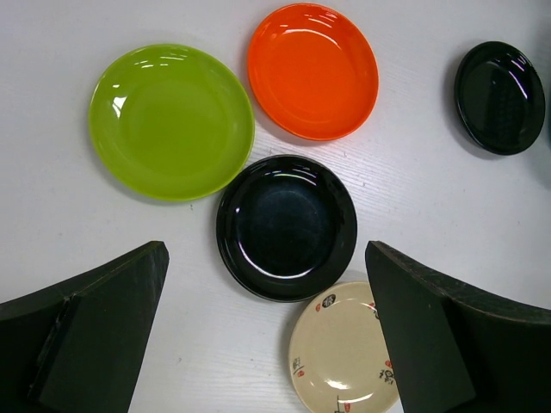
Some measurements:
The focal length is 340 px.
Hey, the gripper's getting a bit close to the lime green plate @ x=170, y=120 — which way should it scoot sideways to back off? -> Right
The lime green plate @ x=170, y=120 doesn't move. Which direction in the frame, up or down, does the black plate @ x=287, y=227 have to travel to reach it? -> Up
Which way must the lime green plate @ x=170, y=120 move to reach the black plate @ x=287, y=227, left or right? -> Right
